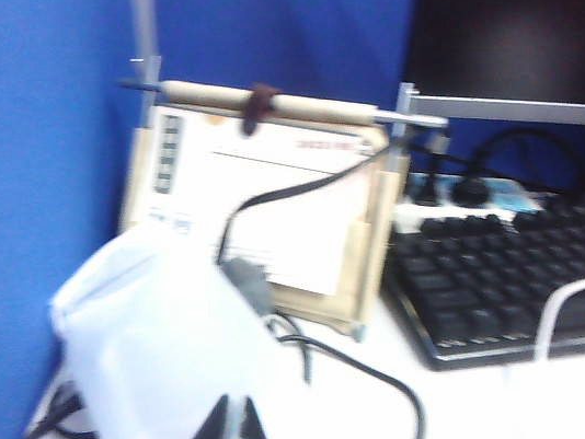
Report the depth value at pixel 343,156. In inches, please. 13.3in
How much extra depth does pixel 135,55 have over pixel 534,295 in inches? 3.2in
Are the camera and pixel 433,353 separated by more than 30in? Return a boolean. false
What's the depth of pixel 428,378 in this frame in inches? 12.8in
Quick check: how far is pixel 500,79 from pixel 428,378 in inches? 9.0in
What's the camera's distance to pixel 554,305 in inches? 13.3in
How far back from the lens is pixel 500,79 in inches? 15.0in
